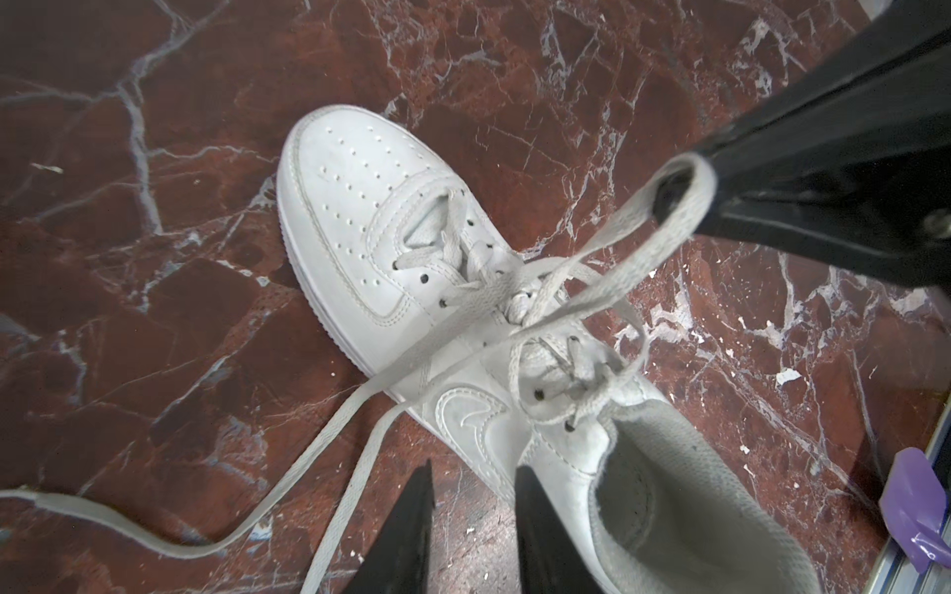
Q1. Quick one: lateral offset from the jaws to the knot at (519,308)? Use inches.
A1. About 0.7 in to the right.

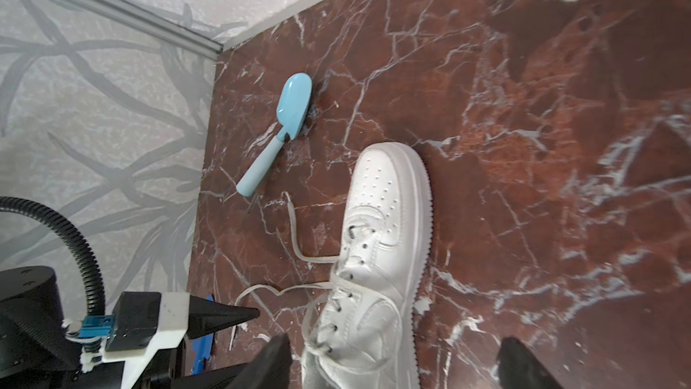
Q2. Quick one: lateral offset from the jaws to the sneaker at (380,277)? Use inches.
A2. About 0.2 in to the left.

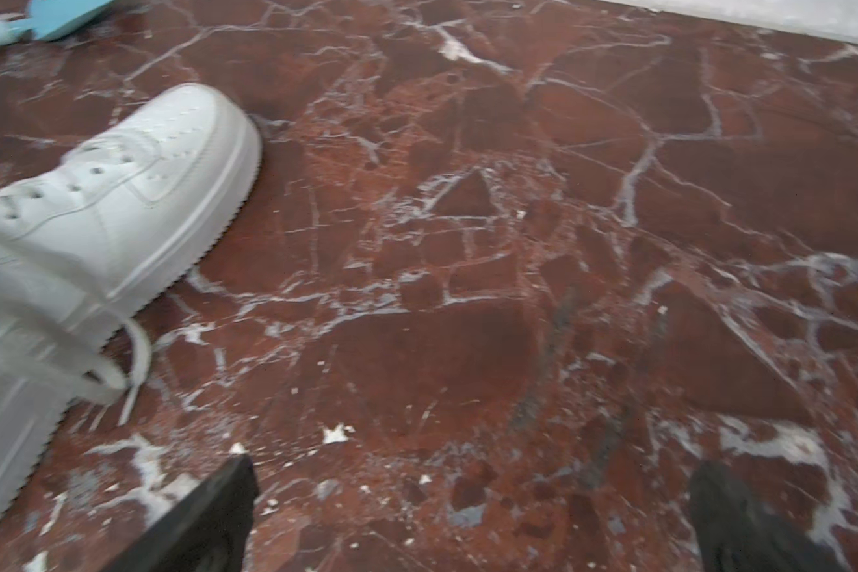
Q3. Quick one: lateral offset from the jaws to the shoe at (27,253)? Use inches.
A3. About 8.0 in to the left.

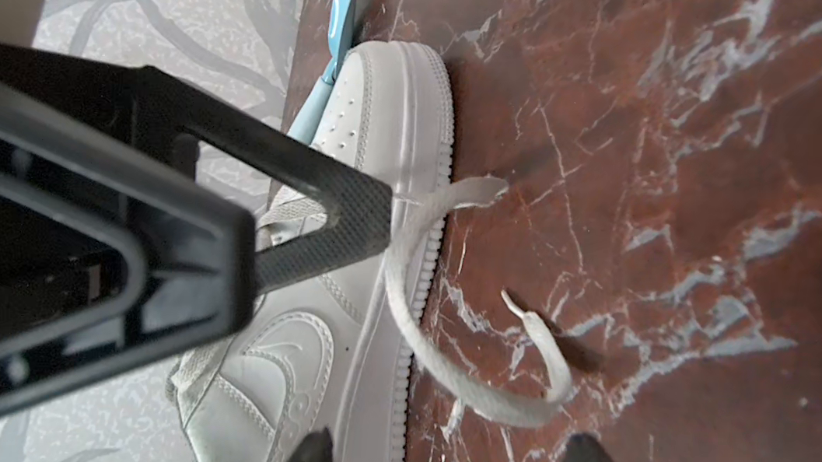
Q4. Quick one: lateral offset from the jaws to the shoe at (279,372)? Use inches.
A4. About 2.6 in to the left.

